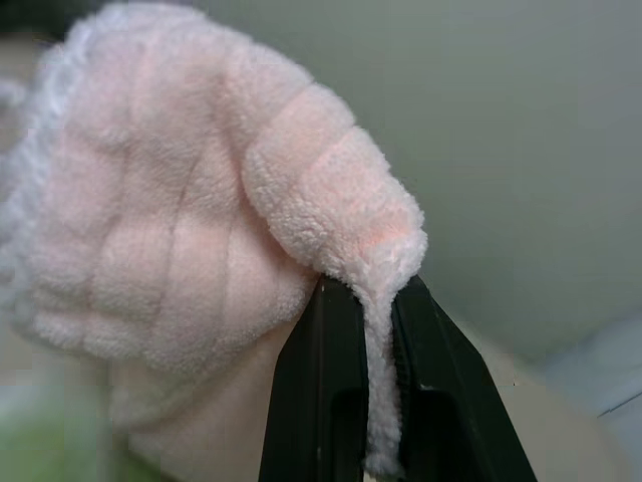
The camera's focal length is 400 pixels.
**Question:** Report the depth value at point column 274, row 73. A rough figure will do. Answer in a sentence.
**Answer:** I'd estimate 0.08 meters.

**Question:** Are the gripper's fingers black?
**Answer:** Yes, both gripper fingers are black.

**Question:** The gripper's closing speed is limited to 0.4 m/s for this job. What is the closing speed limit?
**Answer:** 0.4 m/s

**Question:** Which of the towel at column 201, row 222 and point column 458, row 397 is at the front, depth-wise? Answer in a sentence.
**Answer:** It's point column 458, row 397.

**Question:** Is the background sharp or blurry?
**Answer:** Blurry

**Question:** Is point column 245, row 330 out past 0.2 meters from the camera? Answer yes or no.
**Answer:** No

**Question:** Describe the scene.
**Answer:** A black two-fingered gripper is pinching a fluffy, pale pink cloth that bunches up and hangs over to the left. Behind it are a plain grey-green surface and a beige area, with a blurry green patch at the lower left.

